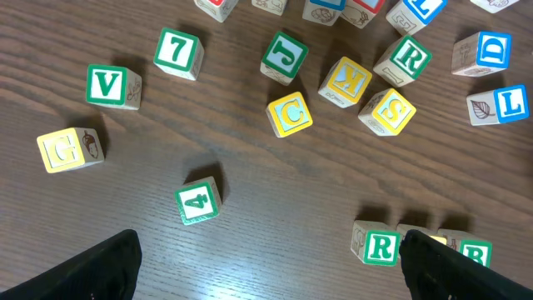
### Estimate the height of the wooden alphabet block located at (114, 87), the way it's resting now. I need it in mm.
It's 31 mm tall.

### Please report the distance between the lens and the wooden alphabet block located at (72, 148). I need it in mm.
About 210 mm from the camera.

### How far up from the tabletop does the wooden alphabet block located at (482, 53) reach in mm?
It's 31 mm tall.

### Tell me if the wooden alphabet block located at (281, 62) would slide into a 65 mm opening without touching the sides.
yes

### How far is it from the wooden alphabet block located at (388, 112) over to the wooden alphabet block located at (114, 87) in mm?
The distance is about 224 mm.

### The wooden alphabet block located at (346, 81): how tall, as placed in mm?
It stands 31 mm high.

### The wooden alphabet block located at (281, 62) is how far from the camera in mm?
Around 221 mm.

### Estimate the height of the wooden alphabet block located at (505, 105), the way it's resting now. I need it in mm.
Its top is 31 mm up.

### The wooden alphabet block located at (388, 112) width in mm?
37 mm, roughly.

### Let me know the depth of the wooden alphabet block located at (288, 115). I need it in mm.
Depth: 222 mm.

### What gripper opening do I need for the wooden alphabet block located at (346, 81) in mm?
Close to 32 mm.

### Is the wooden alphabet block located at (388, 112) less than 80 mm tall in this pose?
yes

